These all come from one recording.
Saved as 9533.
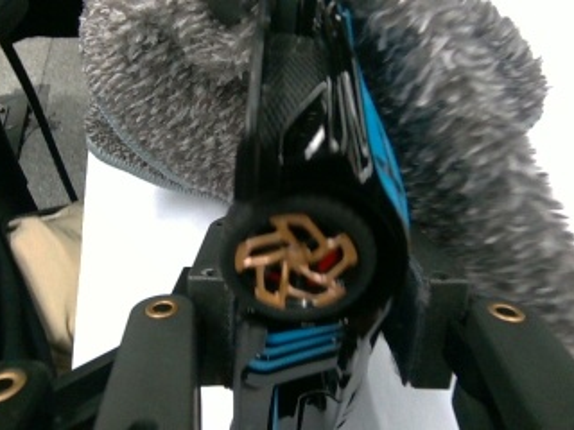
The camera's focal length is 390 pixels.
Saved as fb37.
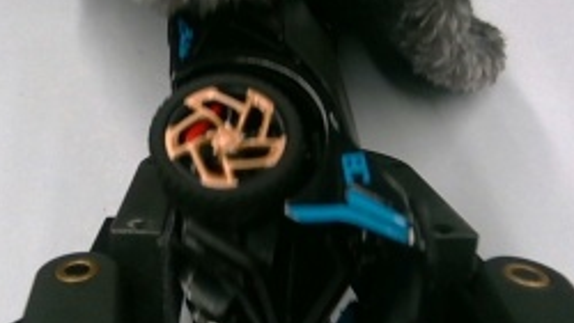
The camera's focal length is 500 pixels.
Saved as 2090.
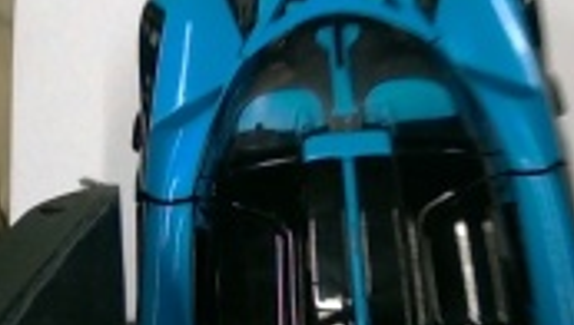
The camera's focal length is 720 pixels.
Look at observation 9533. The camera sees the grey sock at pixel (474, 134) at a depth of 101 millimeters.
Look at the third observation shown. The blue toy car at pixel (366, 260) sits 79 millimeters from the camera.
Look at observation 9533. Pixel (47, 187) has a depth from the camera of 1039 millimeters.
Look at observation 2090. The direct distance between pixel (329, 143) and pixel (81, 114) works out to 76 millimeters.
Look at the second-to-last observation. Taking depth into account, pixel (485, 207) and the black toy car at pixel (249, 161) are 98 millimeters apart.
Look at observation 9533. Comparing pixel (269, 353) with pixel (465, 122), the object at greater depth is pixel (465, 122).
